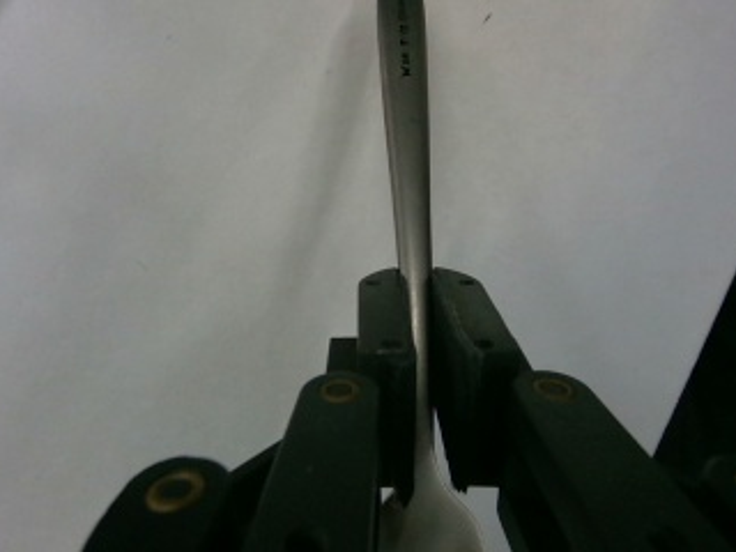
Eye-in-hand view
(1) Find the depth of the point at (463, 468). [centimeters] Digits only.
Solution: 7.6
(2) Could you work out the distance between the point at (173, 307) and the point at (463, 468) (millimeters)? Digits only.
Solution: 105
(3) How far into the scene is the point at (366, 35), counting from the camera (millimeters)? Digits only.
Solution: 158
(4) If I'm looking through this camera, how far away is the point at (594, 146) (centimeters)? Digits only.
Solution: 15.7
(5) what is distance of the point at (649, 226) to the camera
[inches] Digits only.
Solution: 6.1
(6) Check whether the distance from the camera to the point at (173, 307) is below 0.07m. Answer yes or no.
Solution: no
